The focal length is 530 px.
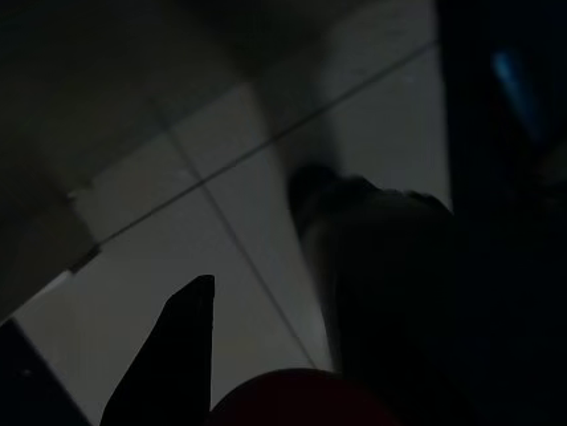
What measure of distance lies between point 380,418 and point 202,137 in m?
0.565

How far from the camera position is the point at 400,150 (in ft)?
2.061

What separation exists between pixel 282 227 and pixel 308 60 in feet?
0.635

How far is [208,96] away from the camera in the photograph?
0.600 m

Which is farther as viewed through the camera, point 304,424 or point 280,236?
point 280,236

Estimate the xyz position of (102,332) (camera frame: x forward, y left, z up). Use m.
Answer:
(0.664, 0.233, -0.154)

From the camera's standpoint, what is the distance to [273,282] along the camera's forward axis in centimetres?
66.0

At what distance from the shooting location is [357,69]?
23.88 inches

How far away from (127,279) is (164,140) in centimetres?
18.2

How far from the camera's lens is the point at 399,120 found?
24.46 inches

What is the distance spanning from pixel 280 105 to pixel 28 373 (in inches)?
18.80

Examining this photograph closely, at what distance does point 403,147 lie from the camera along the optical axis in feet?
2.059

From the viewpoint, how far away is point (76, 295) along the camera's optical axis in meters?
0.653

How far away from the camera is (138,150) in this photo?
2.008 ft

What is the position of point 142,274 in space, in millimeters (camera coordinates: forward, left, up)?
(650, 176, -76)

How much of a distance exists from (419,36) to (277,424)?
596 millimetres

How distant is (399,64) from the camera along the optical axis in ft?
1.998

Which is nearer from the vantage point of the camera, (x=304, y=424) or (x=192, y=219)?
(x=304, y=424)

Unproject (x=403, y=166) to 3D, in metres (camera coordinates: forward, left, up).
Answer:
(0.631, -0.138, 0.053)

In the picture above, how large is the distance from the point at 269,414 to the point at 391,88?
1.904 feet
